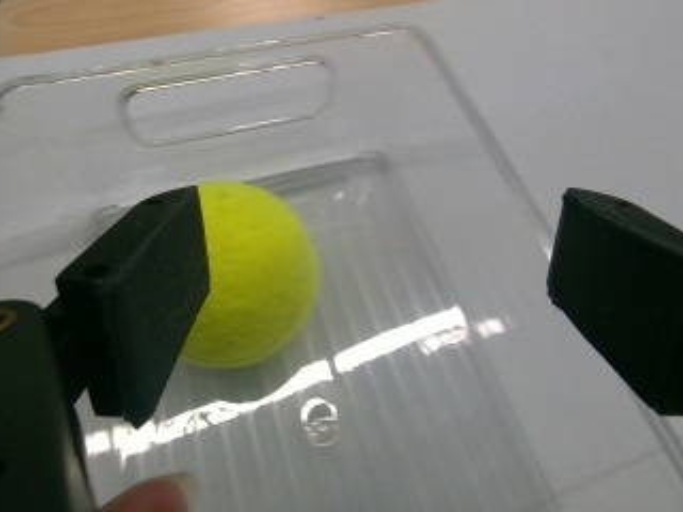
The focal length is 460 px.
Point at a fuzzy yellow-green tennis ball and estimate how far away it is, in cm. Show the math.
Pixel: (263, 261)
Edge pixels: (245, 365), (263, 191)
Size in pixels = sqrt((263 - 245)^2 + (365 - 191)^2) = 175 px
Real size: about 5.8 cm
Depth = focal length * real size / size in pixels = 460 * 5.8 / 175 = 15.2 cm
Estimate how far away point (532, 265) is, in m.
0.23
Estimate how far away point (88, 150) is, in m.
0.23
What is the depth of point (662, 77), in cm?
31.0
